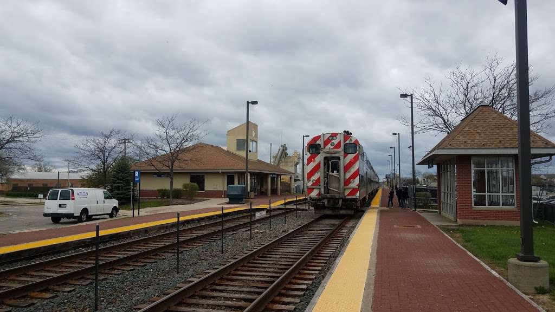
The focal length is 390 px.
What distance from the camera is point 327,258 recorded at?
30.9 feet

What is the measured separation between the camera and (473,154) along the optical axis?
1454 centimetres

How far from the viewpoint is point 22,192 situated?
64.9 meters

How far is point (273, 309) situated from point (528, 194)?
4713 mm

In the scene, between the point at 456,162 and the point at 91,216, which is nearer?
the point at 456,162

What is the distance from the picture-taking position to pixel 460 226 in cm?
1479

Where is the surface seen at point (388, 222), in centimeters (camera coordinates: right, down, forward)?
(474, 286, 1650)

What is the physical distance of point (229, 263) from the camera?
8.25m

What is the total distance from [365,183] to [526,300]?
15793 mm

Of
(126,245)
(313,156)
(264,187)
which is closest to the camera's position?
(126,245)

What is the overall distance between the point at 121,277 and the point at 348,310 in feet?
15.9

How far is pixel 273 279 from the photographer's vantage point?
714cm

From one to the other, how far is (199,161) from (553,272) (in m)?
34.4

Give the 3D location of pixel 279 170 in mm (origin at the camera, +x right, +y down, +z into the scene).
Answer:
(337, 1983, 53250)

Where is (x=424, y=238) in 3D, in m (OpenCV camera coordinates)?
(4.54, 2.56, 11.95)

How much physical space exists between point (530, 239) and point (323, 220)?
11.9 metres

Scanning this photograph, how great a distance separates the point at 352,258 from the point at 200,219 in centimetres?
1080

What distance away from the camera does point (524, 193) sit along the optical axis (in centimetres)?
661

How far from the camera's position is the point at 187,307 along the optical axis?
5.69 meters

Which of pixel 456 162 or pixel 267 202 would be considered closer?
pixel 456 162

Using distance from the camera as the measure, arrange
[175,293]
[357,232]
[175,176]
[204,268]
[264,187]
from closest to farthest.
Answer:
[175,293] → [204,268] → [357,232] → [175,176] → [264,187]

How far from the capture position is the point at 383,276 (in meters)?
7.12

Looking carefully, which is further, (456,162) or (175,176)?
(175,176)
